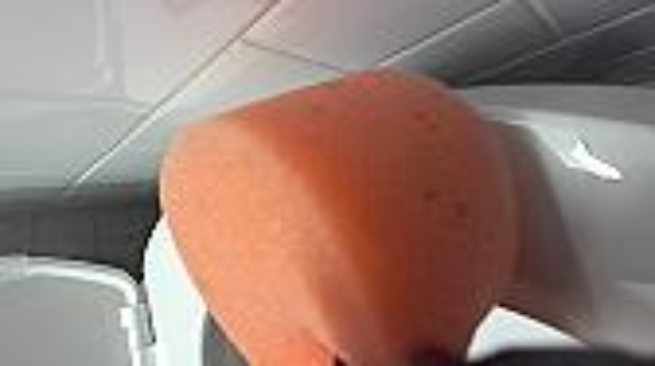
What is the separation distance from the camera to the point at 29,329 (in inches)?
12.59

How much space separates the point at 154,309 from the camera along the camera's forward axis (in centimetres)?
33.9

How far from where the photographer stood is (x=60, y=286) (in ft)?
1.112

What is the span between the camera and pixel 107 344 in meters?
0.338

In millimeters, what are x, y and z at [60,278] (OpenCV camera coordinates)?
(-260, 93, 341)

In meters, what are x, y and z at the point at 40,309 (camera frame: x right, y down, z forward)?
(-0.268, 0.120, 0.327)

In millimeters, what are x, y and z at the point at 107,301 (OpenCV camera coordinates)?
(-218, 120, 350)

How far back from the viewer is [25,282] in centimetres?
33.0

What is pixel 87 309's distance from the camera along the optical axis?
34.1 cm

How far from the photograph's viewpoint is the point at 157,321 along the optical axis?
1.100 ft

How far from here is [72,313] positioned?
1.099 feet

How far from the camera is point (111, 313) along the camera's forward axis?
348mm
